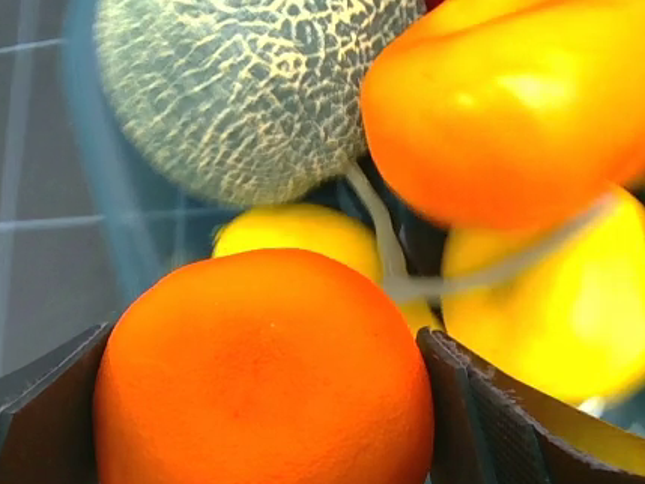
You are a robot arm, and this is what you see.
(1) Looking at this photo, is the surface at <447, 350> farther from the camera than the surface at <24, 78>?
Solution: no
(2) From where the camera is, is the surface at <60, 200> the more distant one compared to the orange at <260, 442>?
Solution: yes
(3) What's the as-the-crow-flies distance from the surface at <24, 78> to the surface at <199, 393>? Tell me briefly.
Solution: About 30.0 centimetres.
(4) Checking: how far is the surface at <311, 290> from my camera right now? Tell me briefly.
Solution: Approximately 11.7 centimetres.
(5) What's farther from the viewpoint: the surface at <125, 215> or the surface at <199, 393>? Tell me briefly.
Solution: I think the surface at <125, 215>.
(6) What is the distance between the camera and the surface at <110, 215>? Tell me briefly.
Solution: Maybe 30.1 centimetres.
